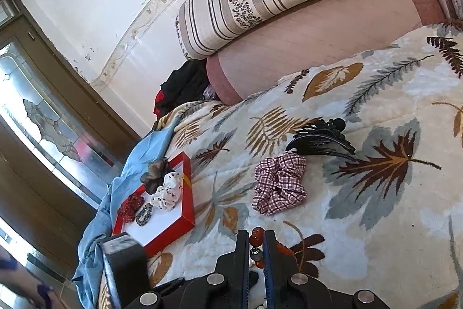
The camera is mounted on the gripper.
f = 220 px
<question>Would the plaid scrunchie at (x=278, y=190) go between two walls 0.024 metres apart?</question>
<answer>no</answer>
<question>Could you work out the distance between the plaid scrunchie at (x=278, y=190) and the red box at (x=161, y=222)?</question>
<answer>around 0.269 metres</answer>
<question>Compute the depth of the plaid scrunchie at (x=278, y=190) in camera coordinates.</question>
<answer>around 0.276 metres</answer>
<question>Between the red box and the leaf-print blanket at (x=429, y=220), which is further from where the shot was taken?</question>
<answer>the red box</answer>
